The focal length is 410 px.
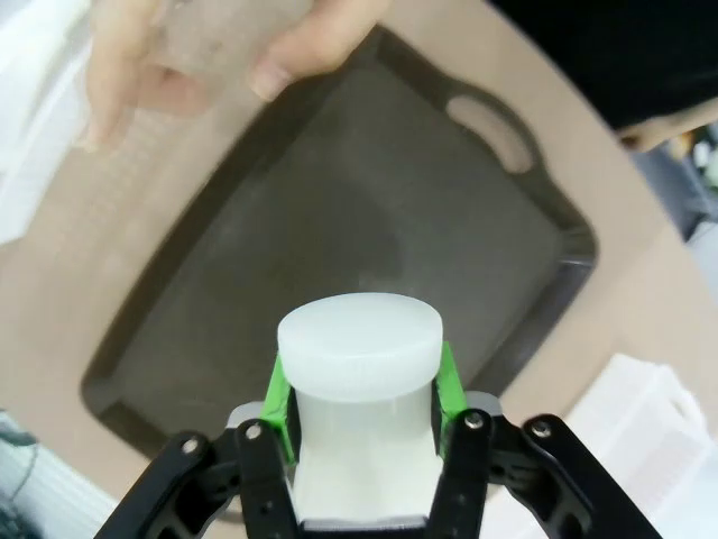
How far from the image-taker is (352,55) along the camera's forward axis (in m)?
0.27

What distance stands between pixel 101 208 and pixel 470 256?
0.29 metres

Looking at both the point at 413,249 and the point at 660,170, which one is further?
the point at 660,170

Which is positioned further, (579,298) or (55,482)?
(55,482)

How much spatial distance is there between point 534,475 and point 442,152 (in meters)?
0.25

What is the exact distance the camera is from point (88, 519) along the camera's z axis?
1150 millimetres

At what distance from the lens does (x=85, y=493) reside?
1133 millimetres

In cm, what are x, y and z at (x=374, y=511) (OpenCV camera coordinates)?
(0.5, 7.6, 11.9)

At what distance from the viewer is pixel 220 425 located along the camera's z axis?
12.30 inches

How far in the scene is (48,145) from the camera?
0.22 metres

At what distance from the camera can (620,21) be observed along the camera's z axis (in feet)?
0.79

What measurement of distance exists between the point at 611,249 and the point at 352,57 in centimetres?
28.7

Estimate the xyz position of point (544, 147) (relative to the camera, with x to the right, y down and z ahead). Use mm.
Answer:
(156, -112, 308)

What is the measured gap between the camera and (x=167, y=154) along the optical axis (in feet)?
0.88

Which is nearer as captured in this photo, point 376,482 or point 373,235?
point 376,482

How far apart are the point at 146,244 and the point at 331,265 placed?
14.4 centimetres

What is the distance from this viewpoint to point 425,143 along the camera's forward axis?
28.9cm

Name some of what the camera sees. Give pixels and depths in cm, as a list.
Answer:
- frosted white cone-shaped flask [359,338]: 12.0 cm
